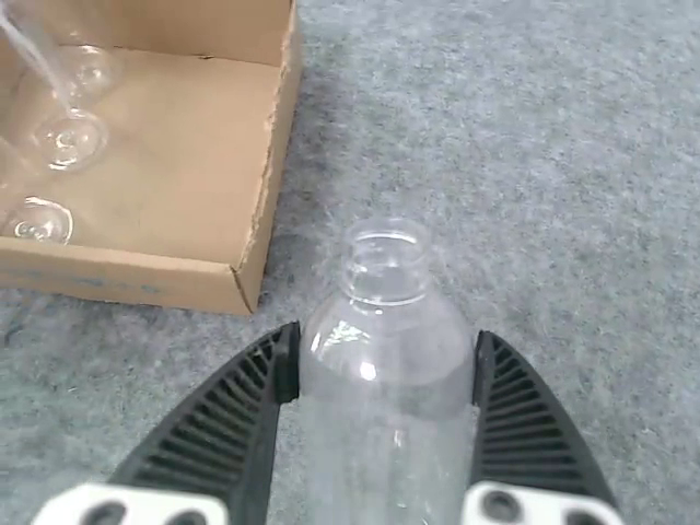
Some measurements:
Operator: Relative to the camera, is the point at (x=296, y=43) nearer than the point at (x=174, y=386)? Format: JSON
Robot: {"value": false}
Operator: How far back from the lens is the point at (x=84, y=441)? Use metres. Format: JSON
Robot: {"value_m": 0.199}
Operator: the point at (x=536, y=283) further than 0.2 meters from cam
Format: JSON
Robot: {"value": true}
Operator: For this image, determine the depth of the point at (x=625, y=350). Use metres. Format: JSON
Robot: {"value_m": 0.225}
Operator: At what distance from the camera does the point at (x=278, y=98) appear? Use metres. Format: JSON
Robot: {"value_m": 0.213}
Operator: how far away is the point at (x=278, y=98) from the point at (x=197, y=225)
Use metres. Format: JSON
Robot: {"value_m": 0.075}
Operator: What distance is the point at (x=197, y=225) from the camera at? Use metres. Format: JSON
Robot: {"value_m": 0.244}
